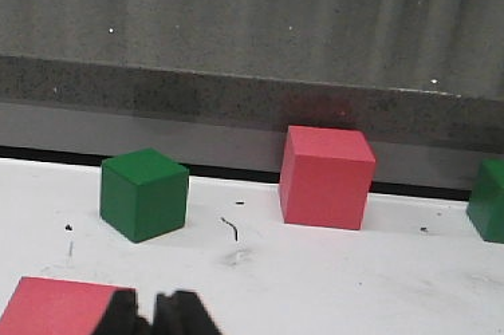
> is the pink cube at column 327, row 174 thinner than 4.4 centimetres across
No
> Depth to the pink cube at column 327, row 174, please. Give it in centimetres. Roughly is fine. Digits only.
50
